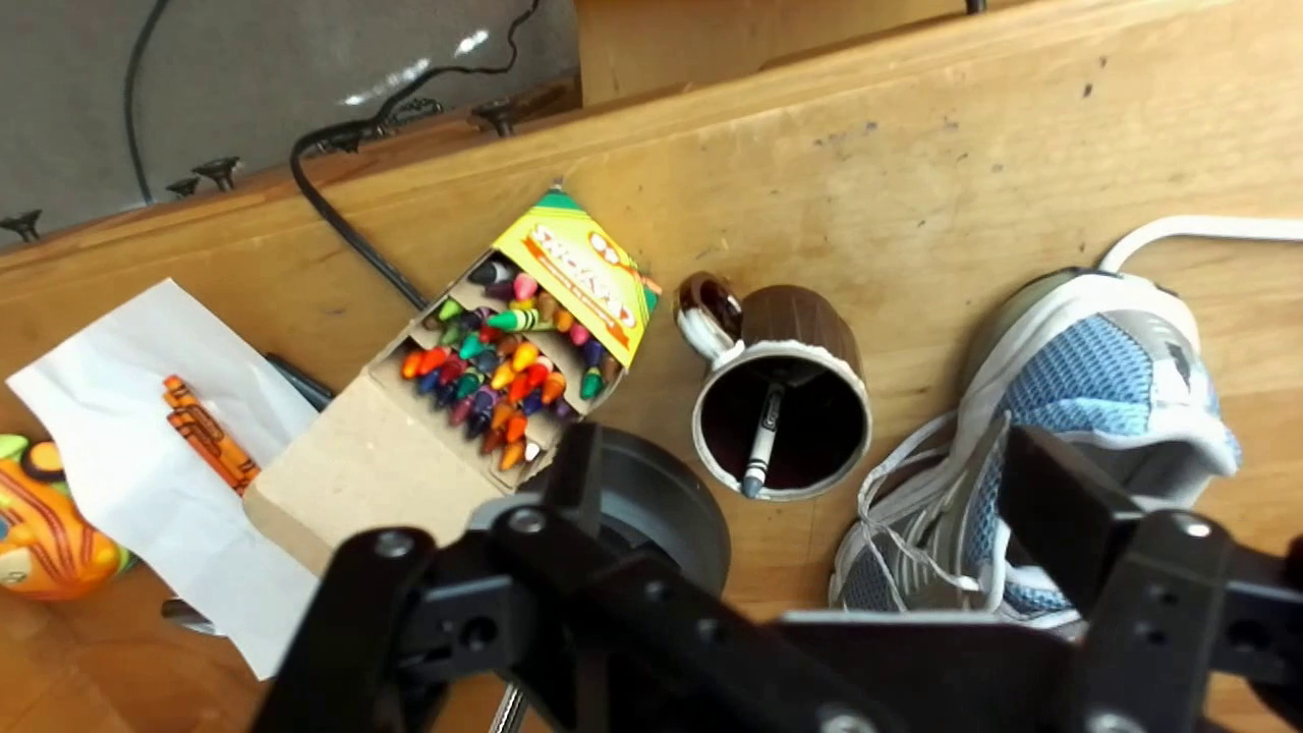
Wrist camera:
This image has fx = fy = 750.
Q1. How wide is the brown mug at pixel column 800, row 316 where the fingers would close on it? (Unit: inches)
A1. 2.8 in.

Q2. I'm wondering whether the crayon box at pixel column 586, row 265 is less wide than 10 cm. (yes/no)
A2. Yes.

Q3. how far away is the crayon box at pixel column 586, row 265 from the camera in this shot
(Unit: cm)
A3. 33.2 cm.

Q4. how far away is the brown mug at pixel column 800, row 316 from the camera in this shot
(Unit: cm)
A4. 31.9 cm.

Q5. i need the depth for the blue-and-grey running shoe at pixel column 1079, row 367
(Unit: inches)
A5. 11.5 in.

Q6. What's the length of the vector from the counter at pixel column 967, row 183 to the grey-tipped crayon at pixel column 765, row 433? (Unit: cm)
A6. 14.4 cm.

